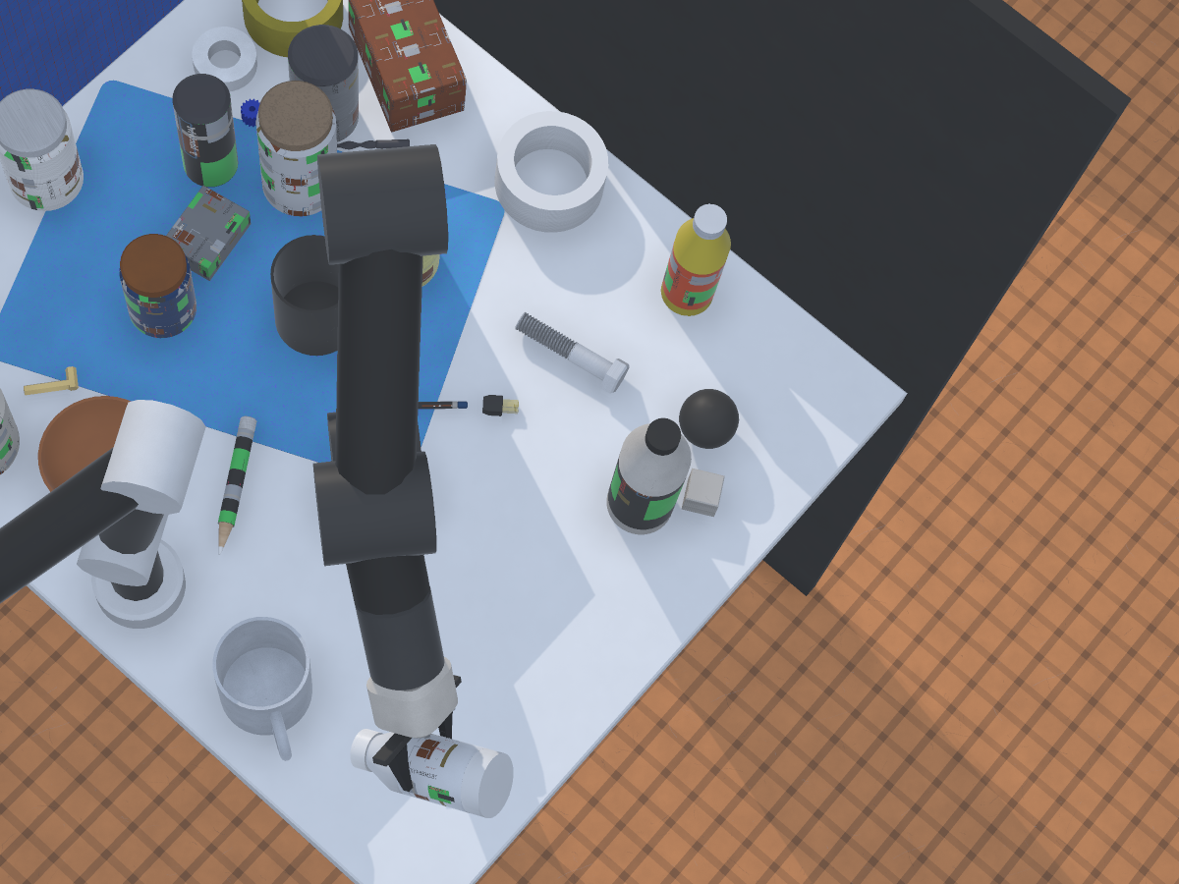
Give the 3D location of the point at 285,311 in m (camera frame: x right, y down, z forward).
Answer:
(-0.279, -0.119, 2.010)

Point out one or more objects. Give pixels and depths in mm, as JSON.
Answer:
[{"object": "bottle", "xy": [443, 771], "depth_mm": 1576}]

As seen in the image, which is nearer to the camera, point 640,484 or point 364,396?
point 364,396

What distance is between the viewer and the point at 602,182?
6.966 ft

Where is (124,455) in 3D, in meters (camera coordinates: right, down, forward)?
(-0.343, 0.010, 1.615)

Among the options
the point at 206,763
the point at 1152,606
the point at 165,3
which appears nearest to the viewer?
the point at 165,3

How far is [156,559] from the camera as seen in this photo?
189.7 cm

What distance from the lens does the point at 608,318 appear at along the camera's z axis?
212.6 centimetres

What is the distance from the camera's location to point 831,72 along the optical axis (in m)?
2.019

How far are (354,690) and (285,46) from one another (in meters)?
0.656

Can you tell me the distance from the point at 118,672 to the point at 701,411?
3.881 feet

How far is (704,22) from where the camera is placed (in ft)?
6.919

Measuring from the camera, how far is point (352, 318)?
1416mm

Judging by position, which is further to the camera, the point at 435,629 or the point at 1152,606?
the point at 1152,606

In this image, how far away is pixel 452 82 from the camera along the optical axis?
2.131m

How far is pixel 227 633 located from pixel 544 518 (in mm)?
329

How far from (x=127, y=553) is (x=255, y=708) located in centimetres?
17.4

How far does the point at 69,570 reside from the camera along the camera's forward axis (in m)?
1.988
